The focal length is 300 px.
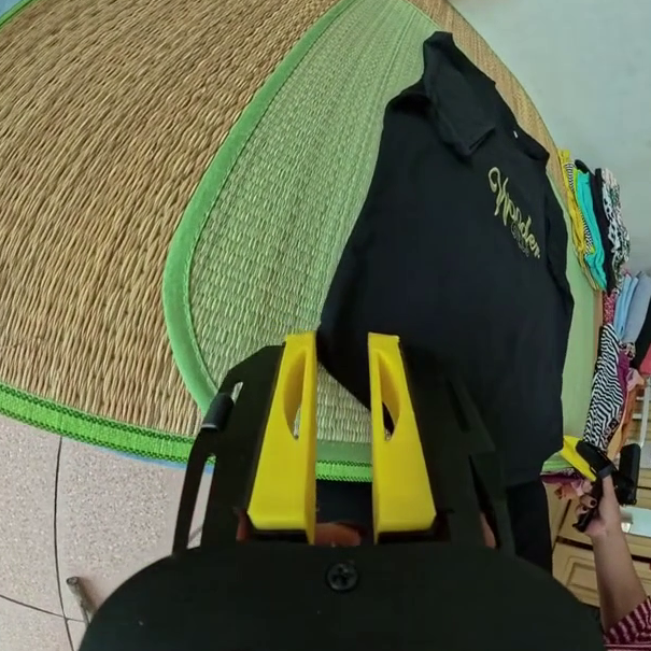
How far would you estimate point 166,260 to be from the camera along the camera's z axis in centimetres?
18.4

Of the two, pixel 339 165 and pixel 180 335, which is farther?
pixel 339 165

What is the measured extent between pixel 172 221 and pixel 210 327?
0.260 feet

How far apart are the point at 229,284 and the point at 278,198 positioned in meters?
0.084

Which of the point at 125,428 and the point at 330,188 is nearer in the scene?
the point at 125,428

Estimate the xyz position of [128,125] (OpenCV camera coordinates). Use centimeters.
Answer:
(-14.6, -15.0, 17.0)

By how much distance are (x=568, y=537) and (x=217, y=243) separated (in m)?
2.346

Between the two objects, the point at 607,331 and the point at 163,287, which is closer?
the point at 163,287

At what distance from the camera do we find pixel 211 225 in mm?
202

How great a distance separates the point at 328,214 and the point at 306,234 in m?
0.033

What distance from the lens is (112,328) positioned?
162mm

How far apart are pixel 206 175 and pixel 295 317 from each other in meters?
0.128

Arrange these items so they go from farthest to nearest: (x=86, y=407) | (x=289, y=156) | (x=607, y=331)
(x=607, y=331) → (x=289, y=156) → (x=86, y=407)

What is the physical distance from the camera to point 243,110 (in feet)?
0.734

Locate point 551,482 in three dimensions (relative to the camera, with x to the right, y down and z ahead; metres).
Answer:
(1.137, 0.773, 1.120)

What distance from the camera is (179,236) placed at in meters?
0.189

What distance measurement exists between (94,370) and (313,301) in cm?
16.5

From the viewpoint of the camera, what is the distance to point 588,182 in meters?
0.777

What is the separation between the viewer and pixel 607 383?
3.097 ft

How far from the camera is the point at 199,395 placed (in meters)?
0.184

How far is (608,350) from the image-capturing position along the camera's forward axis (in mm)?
1012

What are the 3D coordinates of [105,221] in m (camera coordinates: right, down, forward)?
(-0.143, -0.070, 0.163)

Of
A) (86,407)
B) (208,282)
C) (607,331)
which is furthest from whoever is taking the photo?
(607,331)
